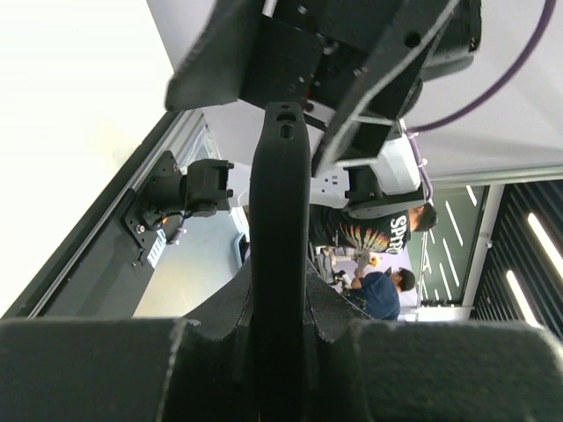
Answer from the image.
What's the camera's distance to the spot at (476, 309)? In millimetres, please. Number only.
4561
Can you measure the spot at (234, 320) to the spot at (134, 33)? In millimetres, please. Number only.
650
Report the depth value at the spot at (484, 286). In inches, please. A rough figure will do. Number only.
173
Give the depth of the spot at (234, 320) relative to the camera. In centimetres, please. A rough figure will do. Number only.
8
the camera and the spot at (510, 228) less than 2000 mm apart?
no
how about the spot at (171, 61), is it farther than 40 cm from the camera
yes
